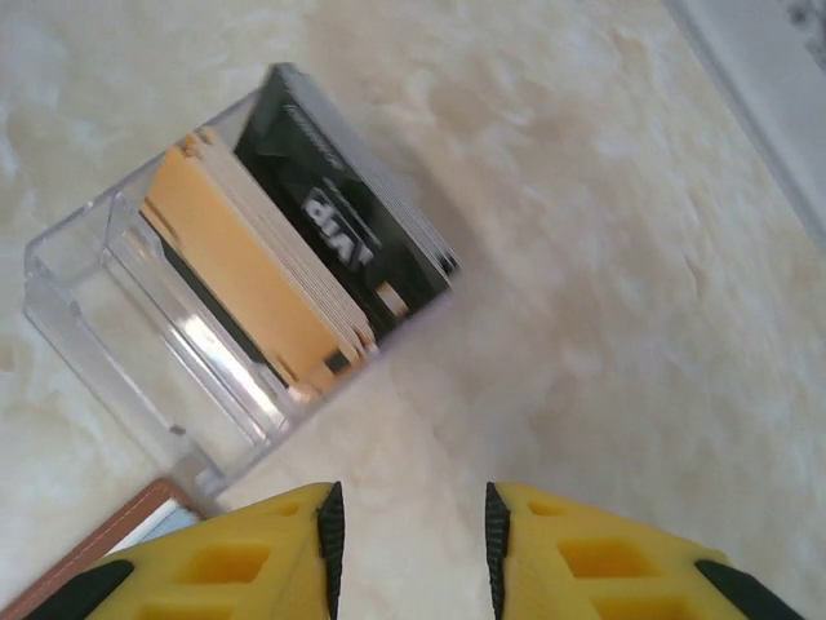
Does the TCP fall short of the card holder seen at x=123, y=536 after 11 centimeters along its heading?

no

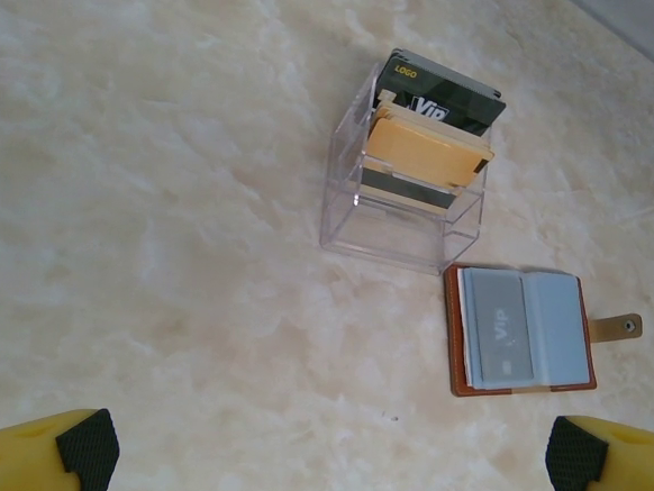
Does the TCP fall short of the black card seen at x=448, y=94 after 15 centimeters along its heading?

yes

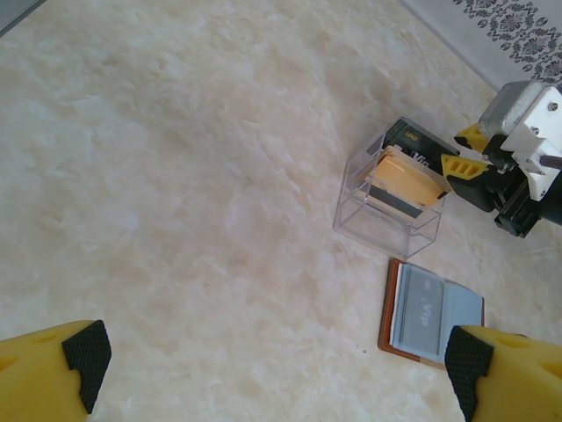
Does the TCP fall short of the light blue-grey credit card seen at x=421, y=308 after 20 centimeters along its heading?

yes

